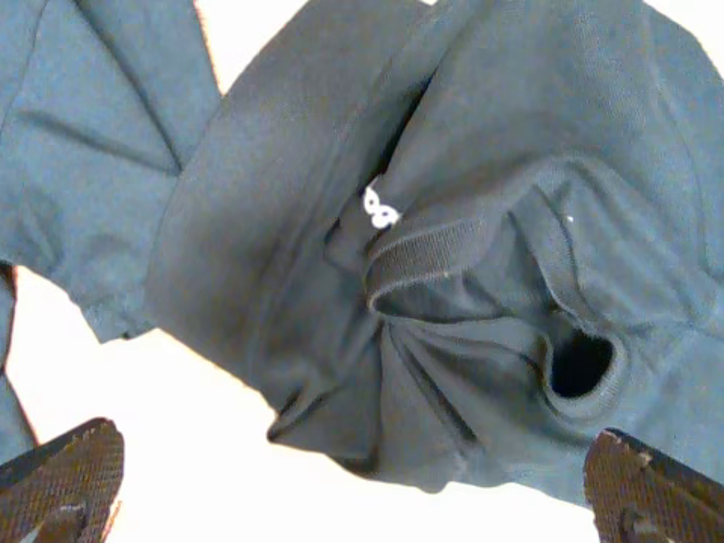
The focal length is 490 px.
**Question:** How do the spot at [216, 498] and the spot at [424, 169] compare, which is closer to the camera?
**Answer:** the spot at [424, 169]

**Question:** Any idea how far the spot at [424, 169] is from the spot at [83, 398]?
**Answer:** 21.1 centimetres

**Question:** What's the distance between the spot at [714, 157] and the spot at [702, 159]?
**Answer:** 0.5 centimetres

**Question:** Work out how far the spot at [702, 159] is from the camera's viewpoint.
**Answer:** 21.8 centimetres

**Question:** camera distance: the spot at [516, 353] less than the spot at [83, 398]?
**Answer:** yes

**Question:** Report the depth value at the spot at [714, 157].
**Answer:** 21.7 centimetres

